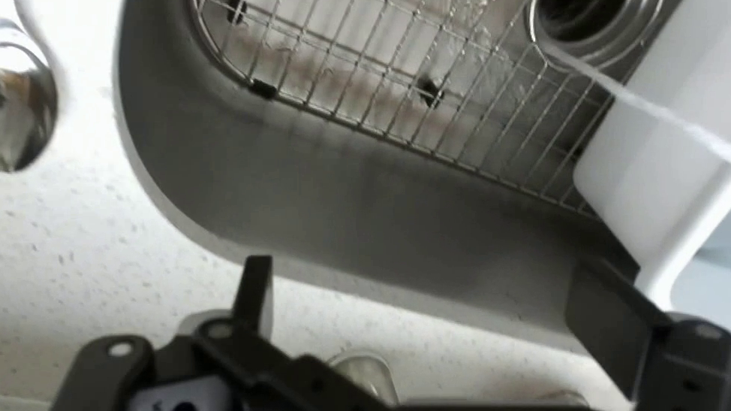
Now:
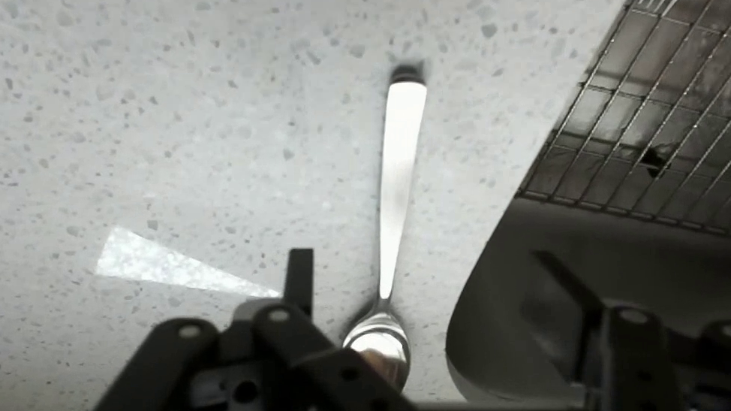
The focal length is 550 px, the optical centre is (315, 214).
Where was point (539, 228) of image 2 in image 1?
[317, 140]
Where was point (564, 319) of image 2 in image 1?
on the gripper
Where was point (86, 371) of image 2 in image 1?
out of view
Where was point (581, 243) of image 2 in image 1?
[357, 159]
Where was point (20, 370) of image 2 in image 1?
out of view
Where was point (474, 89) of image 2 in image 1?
out of view
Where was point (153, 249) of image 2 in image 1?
out of view
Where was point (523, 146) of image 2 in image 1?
out of view
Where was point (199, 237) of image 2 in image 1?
out of view
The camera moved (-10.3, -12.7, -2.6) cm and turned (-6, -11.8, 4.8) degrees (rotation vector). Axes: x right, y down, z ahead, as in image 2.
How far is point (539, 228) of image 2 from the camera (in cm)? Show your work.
In image 1: (317, 140)
Lens distortion: small
With the camera's turn undone = (317, 140) rotated by (6, 11.8, -4.8) degrees = (424, 73)
Parallax in y = 73 − 228 = -155 px
Pixels from centre = 73 − 214 = -141 px
Depth = (focal length × move down − pixels from centre × move ahead) / parallax = (550 × (-12.7) − (-141) × (-2.6)) / (-155) = (-6985 − 366.6) / (-155) = -7351.6 / (-155) = 47.4 cm
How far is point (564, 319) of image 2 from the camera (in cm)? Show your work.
In image 1: it moves with the camera, so can't triangulate
Depth ≈ 14.0 cm
